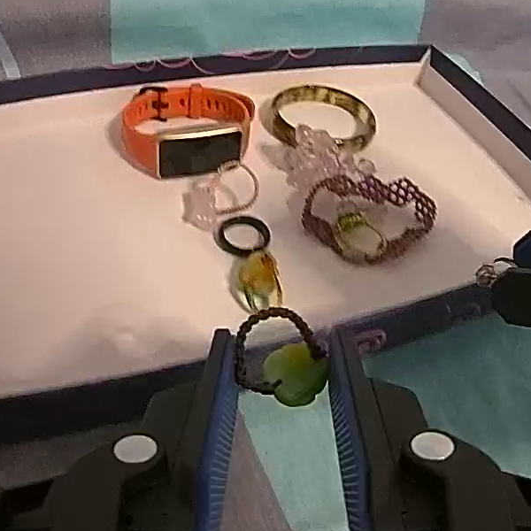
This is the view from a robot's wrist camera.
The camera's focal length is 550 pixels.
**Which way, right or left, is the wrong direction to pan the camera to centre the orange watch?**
Right.

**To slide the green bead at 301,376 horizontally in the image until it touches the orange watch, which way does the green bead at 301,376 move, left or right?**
Left.

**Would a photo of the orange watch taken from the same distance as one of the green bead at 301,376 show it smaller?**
No.

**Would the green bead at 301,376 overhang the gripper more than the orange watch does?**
No.

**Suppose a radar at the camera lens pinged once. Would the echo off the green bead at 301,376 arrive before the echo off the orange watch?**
Yes.

